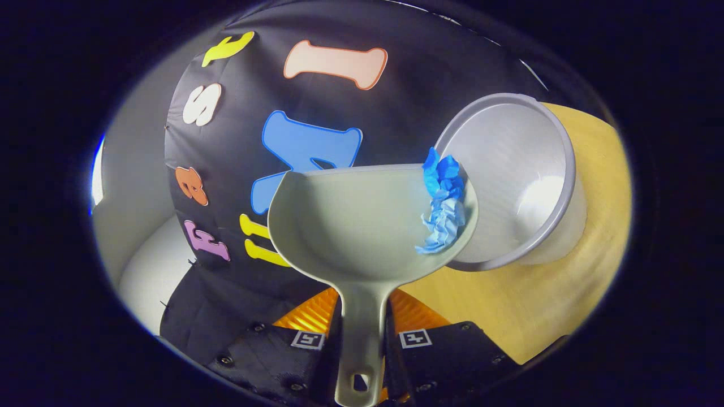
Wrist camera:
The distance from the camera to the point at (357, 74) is 0.42 m.
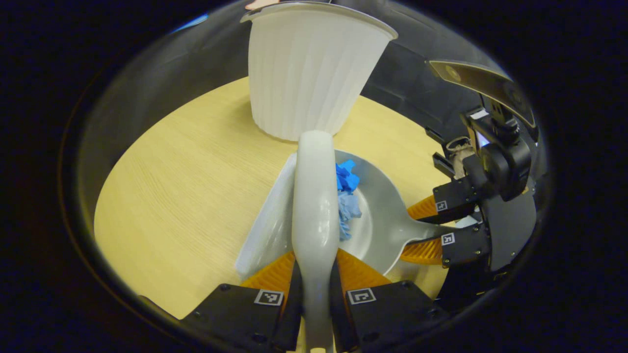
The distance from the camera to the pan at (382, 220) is 0.24 m.
